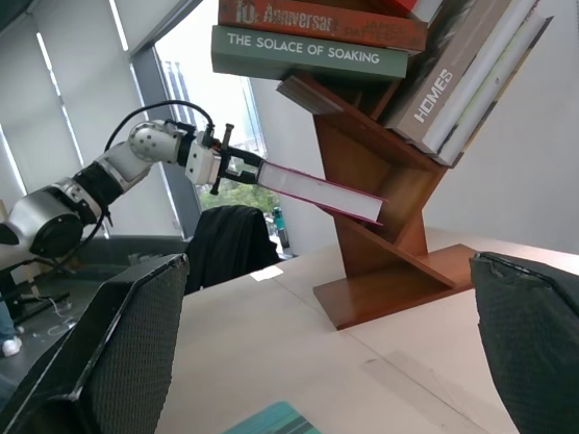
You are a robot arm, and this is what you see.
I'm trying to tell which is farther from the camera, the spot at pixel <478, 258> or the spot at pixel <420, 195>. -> the spot at pixel <420, 195>
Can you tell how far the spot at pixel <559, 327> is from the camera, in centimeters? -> That's 6.6 cm.
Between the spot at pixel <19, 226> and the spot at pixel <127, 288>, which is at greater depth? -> The spot at pixel <19, 226> is deeper.
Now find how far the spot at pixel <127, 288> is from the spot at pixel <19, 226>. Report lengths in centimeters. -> 50.5 cm or so.
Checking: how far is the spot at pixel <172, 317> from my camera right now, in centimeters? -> About 9.1 cm from the camera.
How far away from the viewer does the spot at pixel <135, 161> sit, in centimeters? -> That's 57.5 cm.
